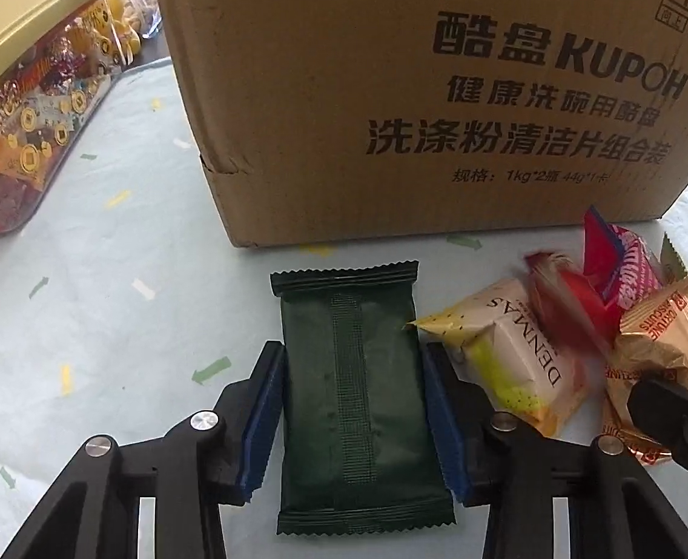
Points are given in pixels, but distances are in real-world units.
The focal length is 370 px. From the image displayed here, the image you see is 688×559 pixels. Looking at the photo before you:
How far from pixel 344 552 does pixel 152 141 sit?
22.4 centimetres

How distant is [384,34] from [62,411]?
17.0cm

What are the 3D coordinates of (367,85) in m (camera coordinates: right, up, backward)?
(0.006, 0.049, -0.086)

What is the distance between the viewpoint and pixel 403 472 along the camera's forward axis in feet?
0.329

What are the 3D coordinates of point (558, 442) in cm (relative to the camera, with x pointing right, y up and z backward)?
(5.1, -4.0, -7.3)

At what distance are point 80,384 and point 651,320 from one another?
0.642 feet

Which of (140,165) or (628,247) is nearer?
(628,247)

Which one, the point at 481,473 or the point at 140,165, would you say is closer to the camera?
the point at 481,473

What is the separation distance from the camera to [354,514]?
0.314ft

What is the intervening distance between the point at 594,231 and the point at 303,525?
0.482 ft

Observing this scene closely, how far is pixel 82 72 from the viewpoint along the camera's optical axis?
0.192m

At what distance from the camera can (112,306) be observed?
0.447 ft

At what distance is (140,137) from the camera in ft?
0.637

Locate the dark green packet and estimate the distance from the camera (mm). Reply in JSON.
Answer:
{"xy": [358, 391], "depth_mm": 112}

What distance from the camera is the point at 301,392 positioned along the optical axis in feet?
0.369

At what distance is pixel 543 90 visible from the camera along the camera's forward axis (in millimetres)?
87

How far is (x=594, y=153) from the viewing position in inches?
4.31

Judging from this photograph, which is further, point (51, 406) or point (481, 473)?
point (51, 406)
